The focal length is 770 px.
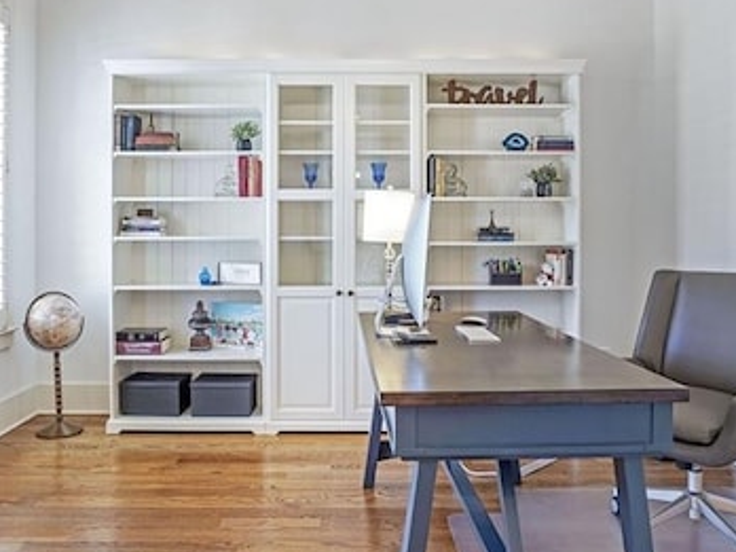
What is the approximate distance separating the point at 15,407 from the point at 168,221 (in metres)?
1.41

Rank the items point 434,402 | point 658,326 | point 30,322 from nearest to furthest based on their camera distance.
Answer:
1. point 434,402
2. point 658,326
3. point 30,322

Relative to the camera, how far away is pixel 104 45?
184 inches

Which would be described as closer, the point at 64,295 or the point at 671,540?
the point at 671,540

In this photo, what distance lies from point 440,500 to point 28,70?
3459 mm

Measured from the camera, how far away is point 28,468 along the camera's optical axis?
3.80 meters

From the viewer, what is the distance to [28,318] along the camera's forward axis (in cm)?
432

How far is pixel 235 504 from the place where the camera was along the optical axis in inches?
131

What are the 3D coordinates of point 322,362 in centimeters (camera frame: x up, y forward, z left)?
(-49, 448, 26)

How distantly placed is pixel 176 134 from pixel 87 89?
0.65 metres

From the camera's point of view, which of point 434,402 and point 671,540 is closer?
point 434,402

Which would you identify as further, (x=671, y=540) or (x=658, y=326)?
(x=658, y=326)

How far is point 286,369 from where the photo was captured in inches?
176

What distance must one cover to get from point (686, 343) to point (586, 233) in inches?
61.5

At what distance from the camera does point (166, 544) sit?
9.51ft

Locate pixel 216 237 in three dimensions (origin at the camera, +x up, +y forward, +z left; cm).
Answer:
(23, 456, 90)

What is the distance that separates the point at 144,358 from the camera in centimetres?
449

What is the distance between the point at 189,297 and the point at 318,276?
841 millimetres

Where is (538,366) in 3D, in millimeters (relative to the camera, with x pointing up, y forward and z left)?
(-249, 2171, -471)

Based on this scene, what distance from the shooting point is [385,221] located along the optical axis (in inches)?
120

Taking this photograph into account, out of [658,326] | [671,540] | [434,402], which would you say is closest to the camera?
[434,402]

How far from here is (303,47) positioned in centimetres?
470

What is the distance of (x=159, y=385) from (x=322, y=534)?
1800 millimetres
